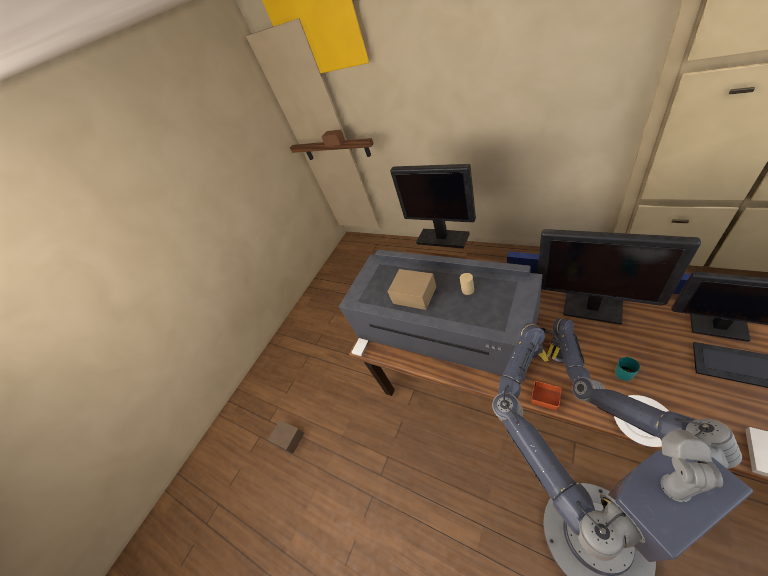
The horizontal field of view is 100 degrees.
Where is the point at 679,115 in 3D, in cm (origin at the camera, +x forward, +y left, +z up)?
(201.7, -183.9, 107.4)

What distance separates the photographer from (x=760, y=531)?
5.659 feet

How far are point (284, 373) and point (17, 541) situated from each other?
1956mm

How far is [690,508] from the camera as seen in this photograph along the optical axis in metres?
0.888

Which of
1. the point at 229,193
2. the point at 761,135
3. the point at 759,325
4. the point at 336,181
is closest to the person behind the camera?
the point at 759,325

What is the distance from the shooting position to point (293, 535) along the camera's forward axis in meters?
2.341

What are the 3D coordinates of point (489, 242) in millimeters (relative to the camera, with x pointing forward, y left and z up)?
(3661, -1192, 514)

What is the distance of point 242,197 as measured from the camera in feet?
10.146

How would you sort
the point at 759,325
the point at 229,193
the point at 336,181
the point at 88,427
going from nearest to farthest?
the point at 759,325 → the point at 88,427 → the point at 229,193 → the point at 336,181

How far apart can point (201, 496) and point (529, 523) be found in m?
2.555

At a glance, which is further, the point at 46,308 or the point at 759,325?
the point at 46,308

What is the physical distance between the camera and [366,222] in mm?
4122

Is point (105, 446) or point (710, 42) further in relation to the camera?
point (105, 446)

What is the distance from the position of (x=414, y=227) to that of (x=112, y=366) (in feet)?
10.314

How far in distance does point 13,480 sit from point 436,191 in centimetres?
330.6

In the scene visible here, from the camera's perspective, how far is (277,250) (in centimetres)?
356.0

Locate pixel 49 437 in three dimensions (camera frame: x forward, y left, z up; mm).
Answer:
(2124, 2192, -980)

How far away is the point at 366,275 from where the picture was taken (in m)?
2.207

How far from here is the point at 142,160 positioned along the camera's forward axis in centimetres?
234.7

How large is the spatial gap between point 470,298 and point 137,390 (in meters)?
2.632

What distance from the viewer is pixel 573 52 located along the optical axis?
2116mm

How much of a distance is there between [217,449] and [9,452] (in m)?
1.335

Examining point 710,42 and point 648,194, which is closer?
point 710,42
